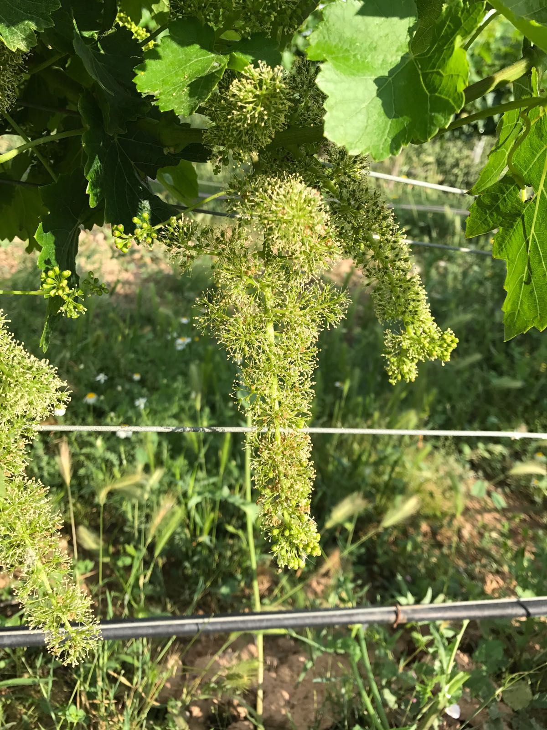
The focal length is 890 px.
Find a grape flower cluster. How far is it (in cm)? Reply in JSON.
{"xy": [246, 112], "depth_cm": 48.8}
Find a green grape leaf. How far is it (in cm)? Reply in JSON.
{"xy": [115, 174], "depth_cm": 57.5}
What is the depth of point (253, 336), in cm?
52.3
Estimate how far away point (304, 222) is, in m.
0.49
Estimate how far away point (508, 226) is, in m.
0.60
